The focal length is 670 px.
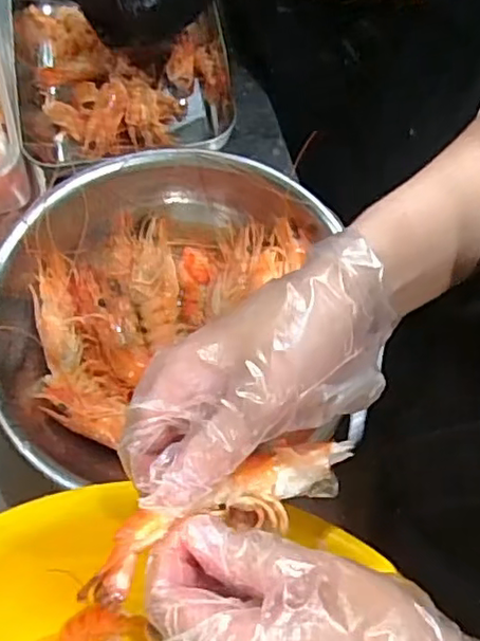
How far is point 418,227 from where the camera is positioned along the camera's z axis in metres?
0.322

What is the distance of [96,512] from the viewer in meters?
0.394

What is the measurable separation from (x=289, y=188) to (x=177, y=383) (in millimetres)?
274

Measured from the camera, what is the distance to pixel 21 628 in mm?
457

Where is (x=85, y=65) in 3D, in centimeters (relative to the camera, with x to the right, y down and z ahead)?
(-13.9, -23.0, 62.1)

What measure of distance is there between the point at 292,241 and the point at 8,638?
350 millimetres

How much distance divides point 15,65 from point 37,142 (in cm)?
7.1

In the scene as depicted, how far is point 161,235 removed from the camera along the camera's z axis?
562 millimetres

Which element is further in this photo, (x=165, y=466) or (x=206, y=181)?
(x=206, y=181)

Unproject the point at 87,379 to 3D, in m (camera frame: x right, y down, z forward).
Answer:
(-0.116, 0.046, 0.516)

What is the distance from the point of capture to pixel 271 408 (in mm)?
278

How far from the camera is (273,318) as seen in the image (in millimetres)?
290

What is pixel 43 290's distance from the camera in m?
0.524

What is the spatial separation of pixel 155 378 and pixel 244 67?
455 millimetres

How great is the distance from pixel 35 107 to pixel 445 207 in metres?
0.460

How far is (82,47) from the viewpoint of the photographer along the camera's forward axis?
651 millimetres

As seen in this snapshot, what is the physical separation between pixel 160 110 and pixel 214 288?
0.191 metres

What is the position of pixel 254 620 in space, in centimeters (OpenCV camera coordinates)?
(0.6, 11.1, 24.2)

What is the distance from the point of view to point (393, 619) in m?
0.244
